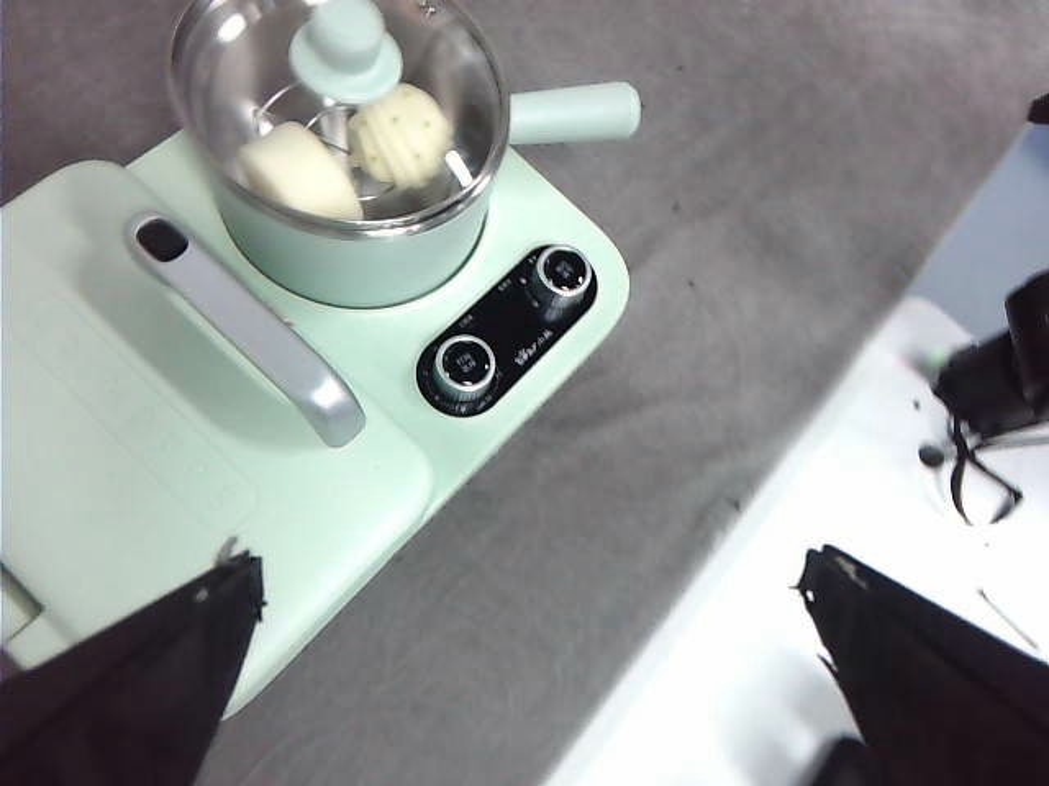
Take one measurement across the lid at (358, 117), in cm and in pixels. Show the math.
Actual size ≈ 14.9 cm
Endpoints: (179, 117), (507, 117)
Size in pixels = 507 - 179 = 328 px
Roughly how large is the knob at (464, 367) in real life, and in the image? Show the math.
Actual size ≈ 3.7 cm
Endpoints: (464, 334), (464, 402)
Size in pixels = 402 - 334 = 68 px
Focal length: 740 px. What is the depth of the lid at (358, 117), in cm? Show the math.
Distance = focal length * actual size / size in pixels = 740 * 14.9 / 328 = 33.6 cm
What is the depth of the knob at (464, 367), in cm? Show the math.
Distance = focal length * actual size / size in pixels = 740 * 3.7 / 68 = 40.3 cm
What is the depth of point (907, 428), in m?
0.534
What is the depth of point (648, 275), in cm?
53.2
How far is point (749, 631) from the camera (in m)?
0.466
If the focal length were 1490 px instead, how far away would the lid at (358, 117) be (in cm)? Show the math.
Distance = focal length * actual size / size in pixels = 1490 * 14.9 / 328 = 67.7 cm
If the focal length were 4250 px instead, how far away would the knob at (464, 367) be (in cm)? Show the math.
Distance = focal length * actual size / size in pixels = 4250 * 3.7 / 68 = 231.2 cm
